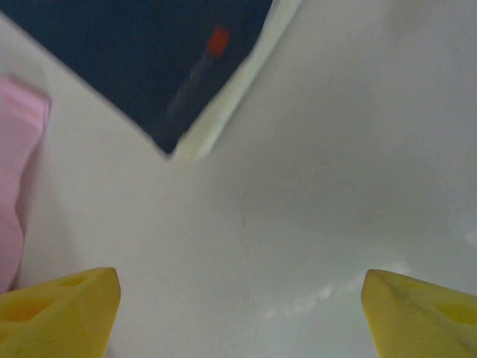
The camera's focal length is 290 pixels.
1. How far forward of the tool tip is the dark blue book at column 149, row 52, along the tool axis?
3.9 cm.
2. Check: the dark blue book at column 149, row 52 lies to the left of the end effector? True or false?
True.
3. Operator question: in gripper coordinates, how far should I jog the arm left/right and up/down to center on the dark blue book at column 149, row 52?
3.2 cm to the left, then 6.6 cm up.
